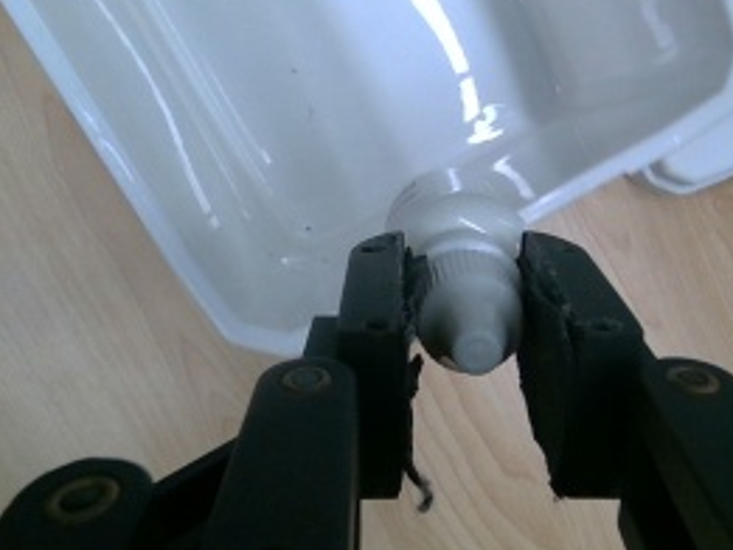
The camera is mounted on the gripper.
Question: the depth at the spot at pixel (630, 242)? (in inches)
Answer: Its depth is about 12.1 inches.

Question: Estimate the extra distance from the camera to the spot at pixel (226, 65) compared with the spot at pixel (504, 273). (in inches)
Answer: by 7.1 inches

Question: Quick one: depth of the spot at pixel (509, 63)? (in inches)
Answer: It's about 11.1 inches away.

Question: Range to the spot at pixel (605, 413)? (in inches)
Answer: 3.0 inches or so.

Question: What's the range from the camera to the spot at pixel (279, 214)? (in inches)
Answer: I'd estimate 11.6 inches.

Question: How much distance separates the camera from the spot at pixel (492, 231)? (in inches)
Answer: I'd estimate 4.4 inches.

